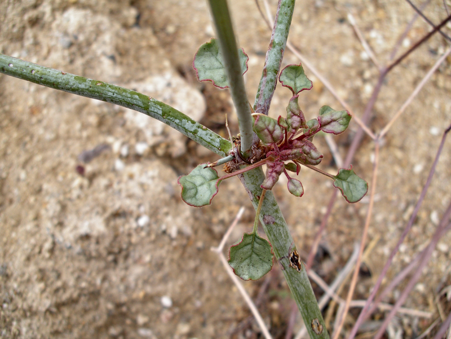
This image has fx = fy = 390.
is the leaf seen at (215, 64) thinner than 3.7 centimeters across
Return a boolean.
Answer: true
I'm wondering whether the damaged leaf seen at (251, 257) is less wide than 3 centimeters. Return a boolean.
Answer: true
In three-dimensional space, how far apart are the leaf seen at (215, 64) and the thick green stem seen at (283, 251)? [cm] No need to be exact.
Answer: 7
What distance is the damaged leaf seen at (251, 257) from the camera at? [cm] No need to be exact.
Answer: 14
